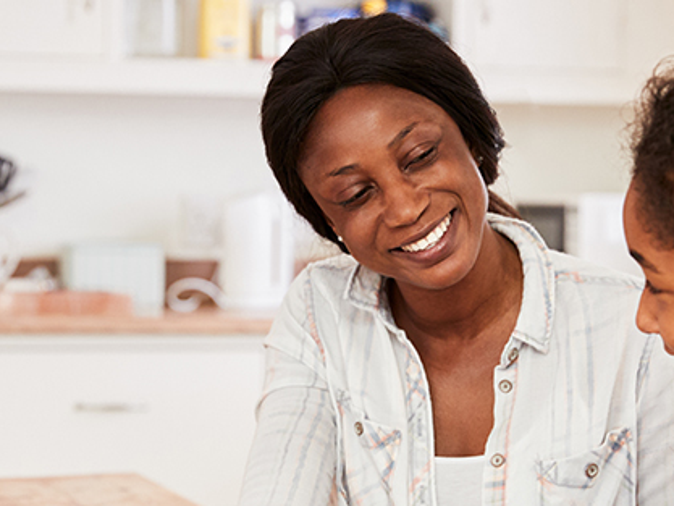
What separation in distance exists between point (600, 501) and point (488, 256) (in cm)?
32

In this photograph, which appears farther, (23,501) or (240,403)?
(240,403)

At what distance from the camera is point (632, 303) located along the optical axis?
50.9 inches

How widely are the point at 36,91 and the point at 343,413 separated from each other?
2149 millimetres

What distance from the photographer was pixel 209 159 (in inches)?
133

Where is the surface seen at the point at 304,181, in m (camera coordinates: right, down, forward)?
(-0.04, -0.08, 1.31)

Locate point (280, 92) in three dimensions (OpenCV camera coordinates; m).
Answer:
(-0.07, -0.19, 1.29)

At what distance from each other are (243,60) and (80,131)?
1.92 ft

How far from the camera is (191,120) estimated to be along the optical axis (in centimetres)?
337

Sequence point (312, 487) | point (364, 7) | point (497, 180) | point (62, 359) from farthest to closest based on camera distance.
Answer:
point (364, 7) → point (62, 359) → point (497, 180) → point (312, 487)

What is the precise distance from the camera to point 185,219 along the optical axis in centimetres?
330

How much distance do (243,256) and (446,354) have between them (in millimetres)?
1778

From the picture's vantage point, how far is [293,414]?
4.14ft

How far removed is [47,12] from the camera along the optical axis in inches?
116

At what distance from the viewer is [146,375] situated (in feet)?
9.00

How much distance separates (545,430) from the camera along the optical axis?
126cm

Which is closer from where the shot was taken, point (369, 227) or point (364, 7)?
point (369, 227)

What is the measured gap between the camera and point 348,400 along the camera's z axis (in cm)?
133

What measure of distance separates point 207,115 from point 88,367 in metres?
0.98

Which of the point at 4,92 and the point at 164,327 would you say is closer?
the point at 164,327

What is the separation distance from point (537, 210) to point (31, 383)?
1467mm

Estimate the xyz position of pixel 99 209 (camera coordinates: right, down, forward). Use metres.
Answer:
(-0.71, -0.13, 3.35)

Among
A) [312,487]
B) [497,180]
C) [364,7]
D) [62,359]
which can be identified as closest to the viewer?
[312,487]
